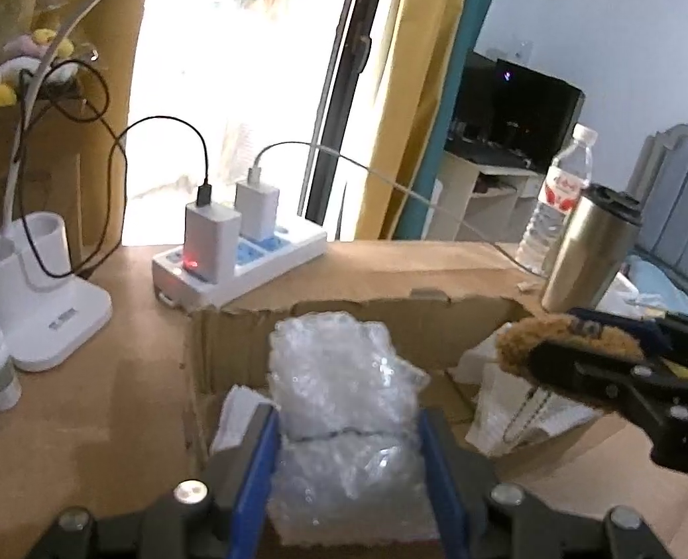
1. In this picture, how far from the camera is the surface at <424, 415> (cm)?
10.8 centimetres
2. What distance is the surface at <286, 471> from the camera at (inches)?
3.8 inches
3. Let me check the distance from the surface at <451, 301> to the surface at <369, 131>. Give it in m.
0.813 metres
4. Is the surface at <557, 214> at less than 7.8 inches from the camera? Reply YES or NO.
NO
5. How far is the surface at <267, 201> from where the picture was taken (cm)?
37.6 centimetres
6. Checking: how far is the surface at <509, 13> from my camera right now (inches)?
66.3 inches
